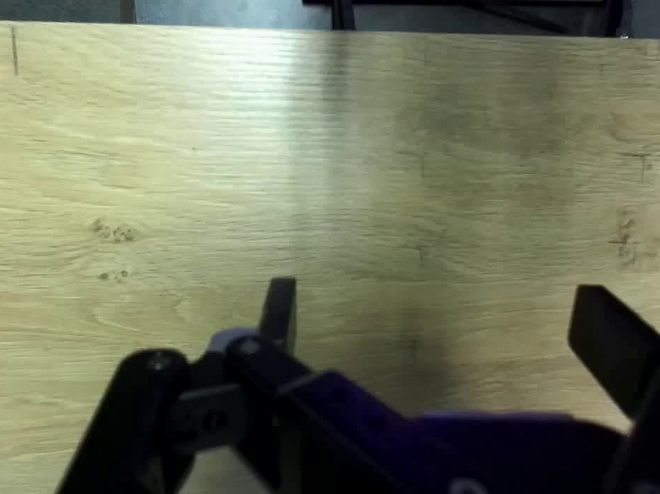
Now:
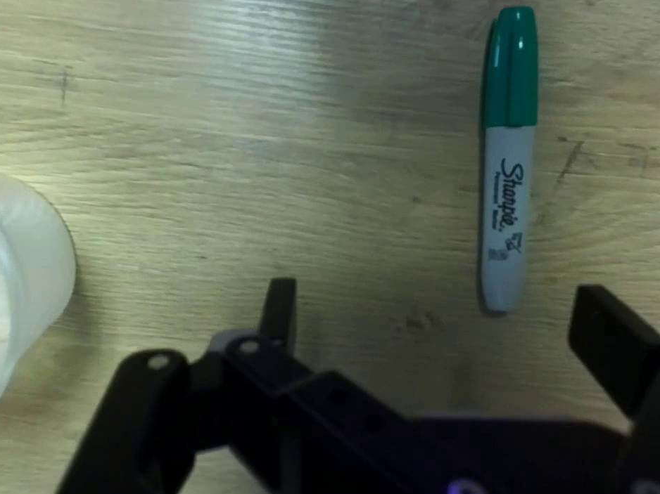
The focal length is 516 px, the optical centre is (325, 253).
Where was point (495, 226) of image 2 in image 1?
out of view
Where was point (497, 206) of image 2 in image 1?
out of view
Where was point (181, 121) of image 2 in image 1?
[492, 355]
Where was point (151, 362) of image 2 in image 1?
on the gripper
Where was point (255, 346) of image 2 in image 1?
on the gripper
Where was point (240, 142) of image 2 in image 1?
[531, 361]
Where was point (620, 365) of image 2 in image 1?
on the gripper
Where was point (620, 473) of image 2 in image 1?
on the gripper
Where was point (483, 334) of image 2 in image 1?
out of view
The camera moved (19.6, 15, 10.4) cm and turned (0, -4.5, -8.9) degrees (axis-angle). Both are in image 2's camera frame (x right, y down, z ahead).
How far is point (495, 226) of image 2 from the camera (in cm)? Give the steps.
Match in image 1: out of view, so can't triangulate
Depth ≈ 23.4 cm
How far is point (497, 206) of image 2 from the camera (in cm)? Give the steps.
Match in image 1: out of view, so can't triangulate
Depth ≈ 23.2 cm
